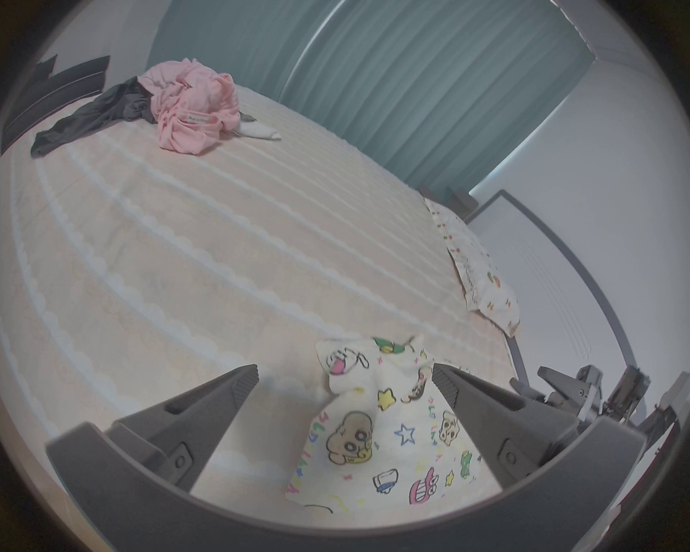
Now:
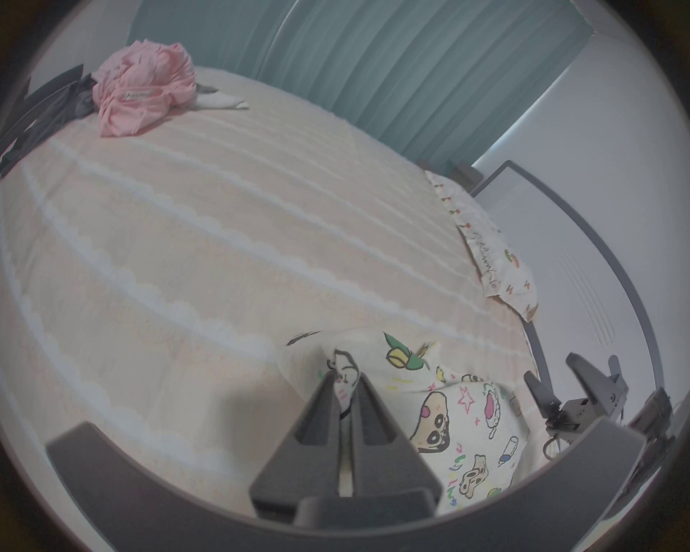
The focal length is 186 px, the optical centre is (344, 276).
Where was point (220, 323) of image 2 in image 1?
[293, 304]
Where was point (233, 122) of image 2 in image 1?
[273, 154]
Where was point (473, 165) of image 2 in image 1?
[470, 192]
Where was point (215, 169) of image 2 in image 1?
[272, 200]
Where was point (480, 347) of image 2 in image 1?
[457, 346]
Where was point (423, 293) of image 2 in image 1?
[414, 300]
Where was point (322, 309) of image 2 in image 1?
[349, 303]
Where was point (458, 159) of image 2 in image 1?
[456, 186]
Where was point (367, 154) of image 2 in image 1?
[376, 185]
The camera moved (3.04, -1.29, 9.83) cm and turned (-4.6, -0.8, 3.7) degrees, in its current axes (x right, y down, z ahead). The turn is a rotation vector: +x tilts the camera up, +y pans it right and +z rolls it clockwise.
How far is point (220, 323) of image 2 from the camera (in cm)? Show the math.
Match in image 1: (293, 304)
Lens distortion: too large to triangulate
Depth by eye ≈ 11.0 cm
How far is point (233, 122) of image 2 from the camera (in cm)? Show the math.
Match in image 1: (273, 154)
Lens distortion: too large to triangulate
Depth by eye ≈ 26.4 cm
